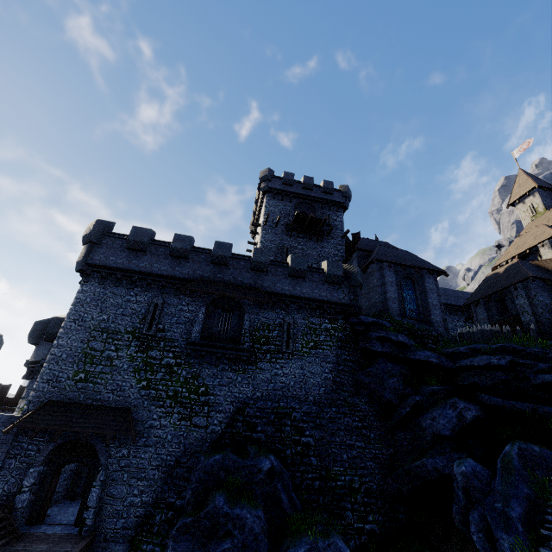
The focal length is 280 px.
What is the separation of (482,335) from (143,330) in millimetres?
24433

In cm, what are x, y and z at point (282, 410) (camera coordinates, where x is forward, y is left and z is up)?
(1723, -40, -837)

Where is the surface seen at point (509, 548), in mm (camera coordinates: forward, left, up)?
(9297, -7859, -9195)

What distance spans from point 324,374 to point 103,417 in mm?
13495

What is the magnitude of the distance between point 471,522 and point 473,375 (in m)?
8.54

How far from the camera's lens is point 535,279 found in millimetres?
22719

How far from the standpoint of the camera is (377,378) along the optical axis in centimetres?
1889

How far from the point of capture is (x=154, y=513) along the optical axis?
14.0 metres

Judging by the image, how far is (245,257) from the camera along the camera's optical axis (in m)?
21.6

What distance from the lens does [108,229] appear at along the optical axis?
20.3 metres

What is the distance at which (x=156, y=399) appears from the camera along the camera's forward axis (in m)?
16.5

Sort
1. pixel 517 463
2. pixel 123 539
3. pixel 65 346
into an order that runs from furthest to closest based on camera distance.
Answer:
pixel 65 346
pixel 123 539
pixel 517 463

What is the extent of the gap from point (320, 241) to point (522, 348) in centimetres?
1940

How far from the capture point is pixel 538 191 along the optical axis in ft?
116

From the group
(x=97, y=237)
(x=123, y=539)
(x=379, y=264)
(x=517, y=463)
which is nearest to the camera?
(x=517, y=463)

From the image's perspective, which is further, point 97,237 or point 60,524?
point 97,237

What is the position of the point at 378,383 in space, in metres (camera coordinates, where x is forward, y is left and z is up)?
(18.73, -6.94, -7.29)

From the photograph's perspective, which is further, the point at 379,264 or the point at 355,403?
the point at 379,264

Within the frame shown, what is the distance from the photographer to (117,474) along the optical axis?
47.9 ft

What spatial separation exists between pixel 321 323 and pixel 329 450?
8.06m

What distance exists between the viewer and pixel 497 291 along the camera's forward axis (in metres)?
25.0

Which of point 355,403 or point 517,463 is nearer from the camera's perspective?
point 517,463

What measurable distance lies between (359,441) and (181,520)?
1055 centimetres
